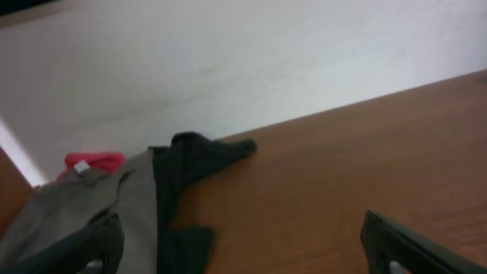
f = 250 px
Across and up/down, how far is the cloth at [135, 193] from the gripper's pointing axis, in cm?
15.3 to the left; 15.1 down

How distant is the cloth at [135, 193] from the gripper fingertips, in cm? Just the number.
29.7

